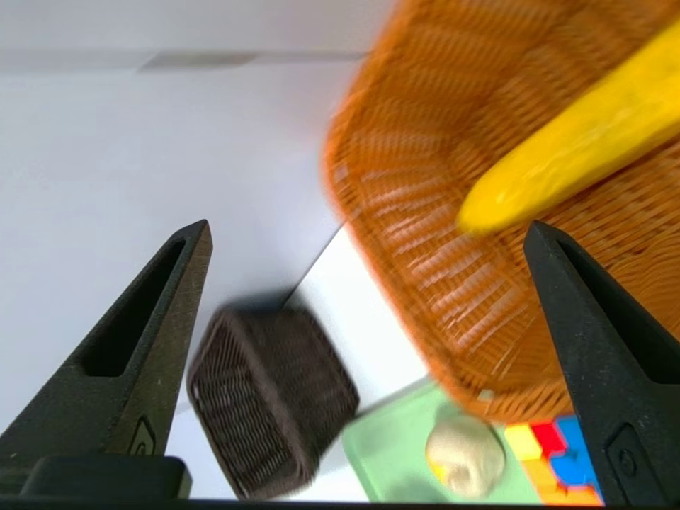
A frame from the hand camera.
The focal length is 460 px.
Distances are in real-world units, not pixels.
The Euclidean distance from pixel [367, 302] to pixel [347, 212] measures 17.7 centimetres.
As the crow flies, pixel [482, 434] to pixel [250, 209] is 24.7 centimetres.
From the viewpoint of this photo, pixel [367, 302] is 45.4 centimetres away.
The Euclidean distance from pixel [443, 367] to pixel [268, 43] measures 19.6 centimetres.
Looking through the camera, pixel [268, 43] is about 22.8 centimetres away.
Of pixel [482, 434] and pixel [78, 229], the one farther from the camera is pixel [482, 434].
